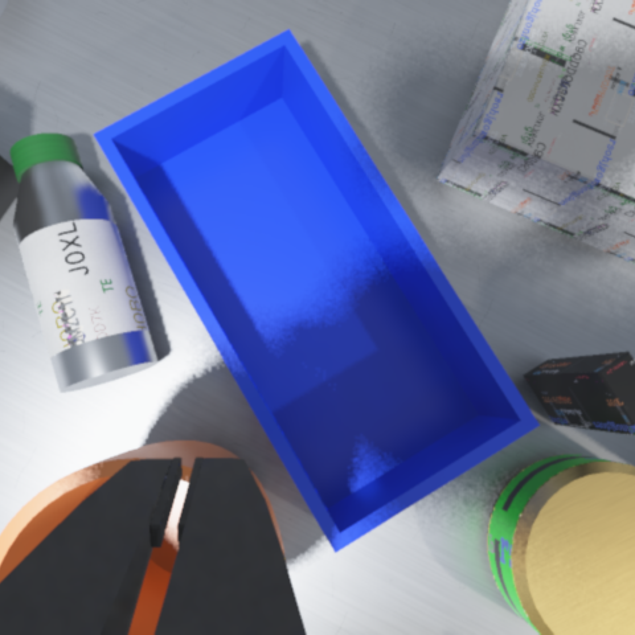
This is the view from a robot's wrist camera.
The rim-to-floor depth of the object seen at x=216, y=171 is 0.045 meters.
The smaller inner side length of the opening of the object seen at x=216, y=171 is 0.086 meters.
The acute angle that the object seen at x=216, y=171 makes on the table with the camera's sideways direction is 59°.
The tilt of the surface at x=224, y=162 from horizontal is 0°.
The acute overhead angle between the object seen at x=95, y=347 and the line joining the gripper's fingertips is 72°.
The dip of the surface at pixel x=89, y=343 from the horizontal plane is 3°.
